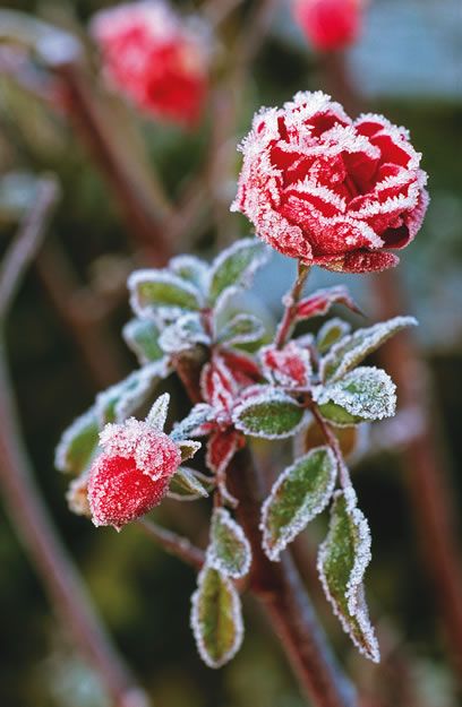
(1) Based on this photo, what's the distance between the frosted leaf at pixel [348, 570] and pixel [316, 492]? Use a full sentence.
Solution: The direct distance between the frosted leaf at pixel [348, 570] and pixel [316, 492] works out to 2 cm.
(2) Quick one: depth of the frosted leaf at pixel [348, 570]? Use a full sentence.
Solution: The picture puts the frosted leaf at pixel [348, 570] at a depth of 30 cm.
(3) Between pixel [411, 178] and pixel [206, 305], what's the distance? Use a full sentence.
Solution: Between pixel [411, 178] and pixel [206, 305], the distance is 9 cm.
